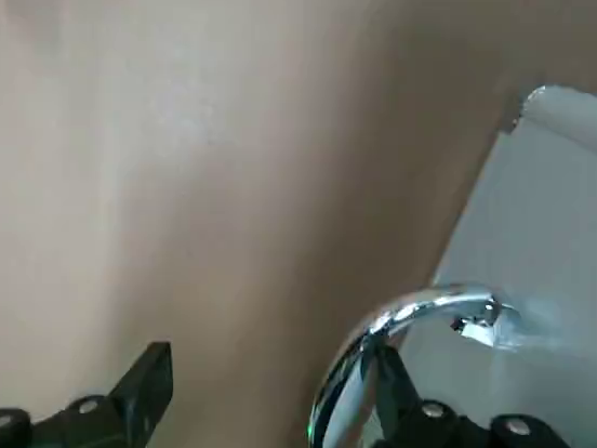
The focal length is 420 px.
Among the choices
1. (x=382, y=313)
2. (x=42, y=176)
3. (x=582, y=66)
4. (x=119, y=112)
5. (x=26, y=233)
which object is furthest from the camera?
(x=26, y=233)

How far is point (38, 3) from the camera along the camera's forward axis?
12.52 inches

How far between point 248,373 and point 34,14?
1.239ft

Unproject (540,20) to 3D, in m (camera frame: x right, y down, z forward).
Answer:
(0.165, -0.139, 0.283)

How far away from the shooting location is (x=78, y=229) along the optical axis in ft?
1.305

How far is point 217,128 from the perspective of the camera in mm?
341

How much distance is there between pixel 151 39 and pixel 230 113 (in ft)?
0.265

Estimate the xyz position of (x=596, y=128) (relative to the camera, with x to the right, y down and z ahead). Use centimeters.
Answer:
(12.8, -4.1, 17.9)

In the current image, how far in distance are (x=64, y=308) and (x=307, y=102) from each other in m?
0.335

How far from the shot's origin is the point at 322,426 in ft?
0.596

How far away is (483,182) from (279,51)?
182mm

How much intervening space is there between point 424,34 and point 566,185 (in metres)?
0.165

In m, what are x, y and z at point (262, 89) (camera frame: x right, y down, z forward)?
(-0.028, -0.105, 0.324)

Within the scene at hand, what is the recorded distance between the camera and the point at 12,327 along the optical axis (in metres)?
0.461

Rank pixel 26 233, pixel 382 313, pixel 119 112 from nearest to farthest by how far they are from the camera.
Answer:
pixel 382 313 → pixel 119 112 → pixel 26 233

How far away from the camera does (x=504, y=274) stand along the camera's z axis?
202 mm

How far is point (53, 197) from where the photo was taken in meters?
0.387

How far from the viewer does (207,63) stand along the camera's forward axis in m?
0.321

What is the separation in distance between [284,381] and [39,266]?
27.8cm

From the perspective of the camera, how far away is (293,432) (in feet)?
1.552

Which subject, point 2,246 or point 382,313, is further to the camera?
point 2,246

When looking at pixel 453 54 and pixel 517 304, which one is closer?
pixel 517 304
